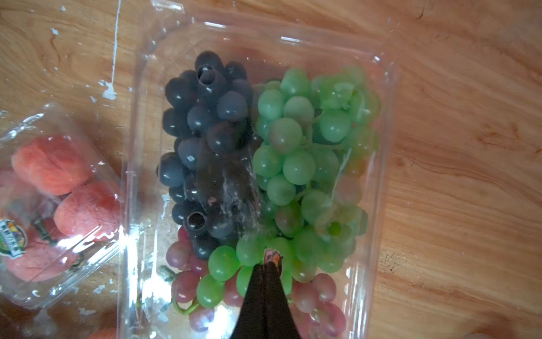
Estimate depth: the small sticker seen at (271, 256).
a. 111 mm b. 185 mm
a
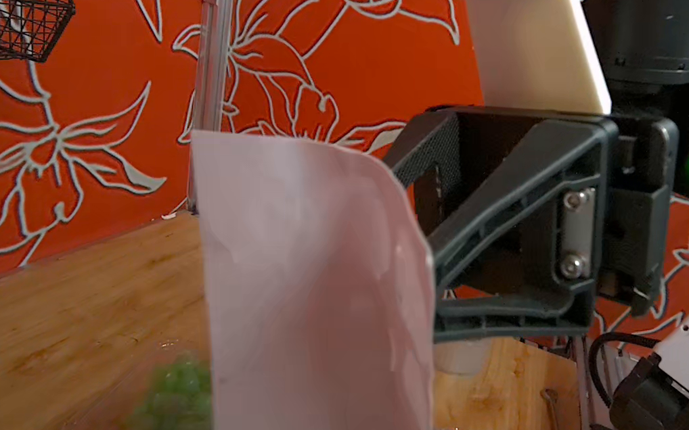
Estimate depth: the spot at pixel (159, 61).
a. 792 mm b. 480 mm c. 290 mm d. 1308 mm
a
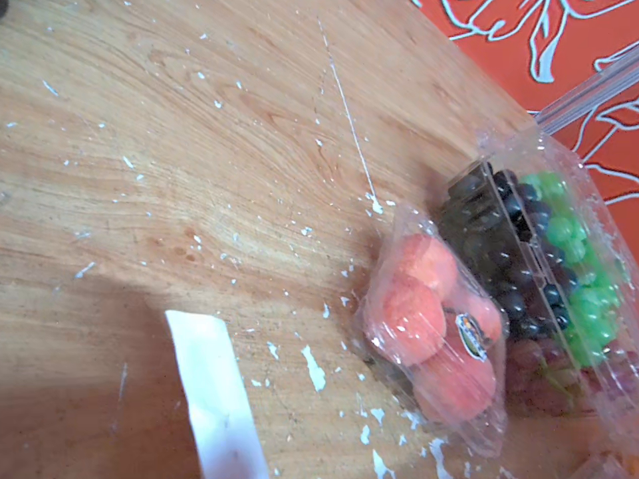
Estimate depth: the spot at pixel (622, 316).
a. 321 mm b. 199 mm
a
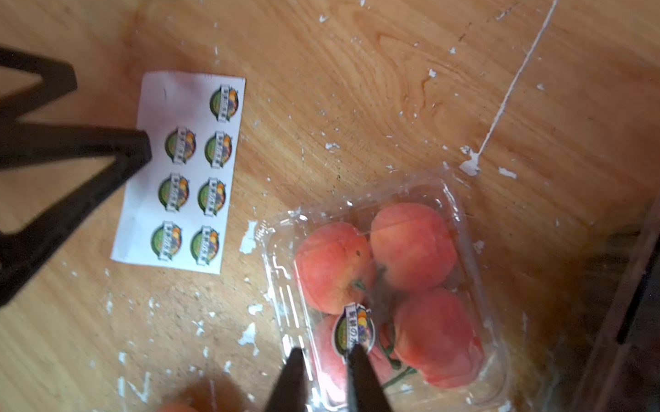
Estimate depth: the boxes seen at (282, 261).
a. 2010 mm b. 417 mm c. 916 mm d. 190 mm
d
